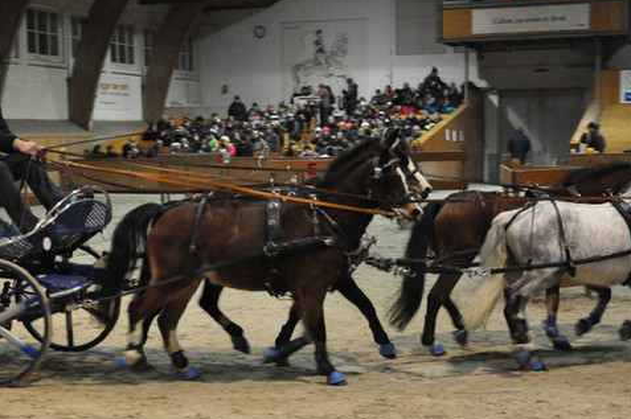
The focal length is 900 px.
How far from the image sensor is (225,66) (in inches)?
1332

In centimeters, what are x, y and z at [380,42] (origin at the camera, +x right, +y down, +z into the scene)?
(229, -591, 3204)

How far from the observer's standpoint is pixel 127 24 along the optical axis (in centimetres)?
2937

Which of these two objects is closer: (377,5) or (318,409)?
(318,409)

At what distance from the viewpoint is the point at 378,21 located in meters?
32.0

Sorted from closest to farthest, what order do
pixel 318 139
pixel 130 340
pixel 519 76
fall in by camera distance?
pixel 130 340 → pixel 318 139 → pixel 519 76

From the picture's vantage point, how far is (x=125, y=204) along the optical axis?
19291 millimetres

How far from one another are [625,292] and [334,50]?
23.5 m

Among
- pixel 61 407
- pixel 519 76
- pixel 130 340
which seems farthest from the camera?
pixel 519 76

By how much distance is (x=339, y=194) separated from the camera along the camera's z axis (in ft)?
20.6

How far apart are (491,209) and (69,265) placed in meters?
3.53

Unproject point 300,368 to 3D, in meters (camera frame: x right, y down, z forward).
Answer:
(-0.11, 1.16, 6.52)

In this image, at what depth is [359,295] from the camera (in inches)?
257

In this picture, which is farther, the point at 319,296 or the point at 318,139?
the point at 318,139

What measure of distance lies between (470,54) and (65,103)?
45.5ft

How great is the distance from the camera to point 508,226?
672 cm

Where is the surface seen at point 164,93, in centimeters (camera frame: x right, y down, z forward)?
(-504, -389, 2983)

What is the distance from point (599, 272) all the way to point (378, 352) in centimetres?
174

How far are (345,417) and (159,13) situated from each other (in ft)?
90.9

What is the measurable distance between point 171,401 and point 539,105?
27.3 m

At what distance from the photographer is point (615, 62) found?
2978 centimetres

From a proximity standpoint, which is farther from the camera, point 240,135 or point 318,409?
point 240,135

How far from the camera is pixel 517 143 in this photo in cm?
2744
